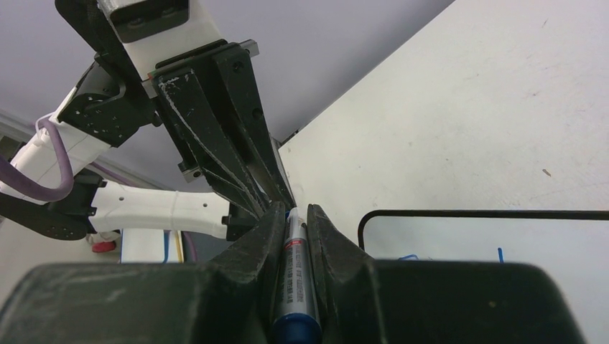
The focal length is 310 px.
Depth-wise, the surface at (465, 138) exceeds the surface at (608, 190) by 133mm.
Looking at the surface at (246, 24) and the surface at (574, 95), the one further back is the surface at (246, 24).
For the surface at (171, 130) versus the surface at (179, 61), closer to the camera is the surface at (179, 61).
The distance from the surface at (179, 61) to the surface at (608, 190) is 446mm.
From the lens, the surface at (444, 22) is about 612mm away.
